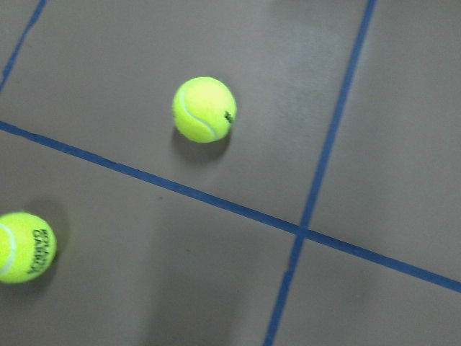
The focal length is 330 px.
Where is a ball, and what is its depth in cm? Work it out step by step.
Position in the image: (204, 102)
Edge pixels: (204, 76), (204, 142)
Apparent size = 142 - 76 = 66 px
Real size ≈ 6.6 cm
Distance from the camera = focal length · real size / apparent size = 330 · 6.6 / 66 = 33.0 cm
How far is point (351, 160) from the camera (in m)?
0.368
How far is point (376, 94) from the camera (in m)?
0.381
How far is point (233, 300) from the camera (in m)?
0.347
